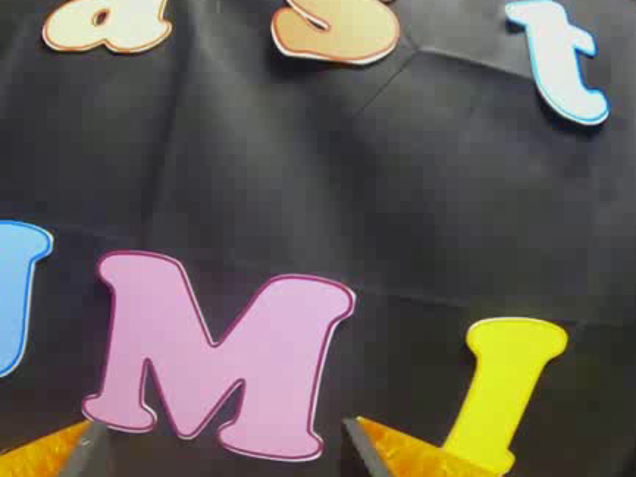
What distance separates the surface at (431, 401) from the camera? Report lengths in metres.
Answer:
0.613
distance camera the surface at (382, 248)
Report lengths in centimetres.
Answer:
62.7
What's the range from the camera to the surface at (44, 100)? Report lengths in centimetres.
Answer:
61.7
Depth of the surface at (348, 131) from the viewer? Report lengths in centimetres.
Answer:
64.4
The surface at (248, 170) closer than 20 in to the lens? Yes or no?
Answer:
no
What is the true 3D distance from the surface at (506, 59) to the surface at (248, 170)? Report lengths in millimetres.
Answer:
473
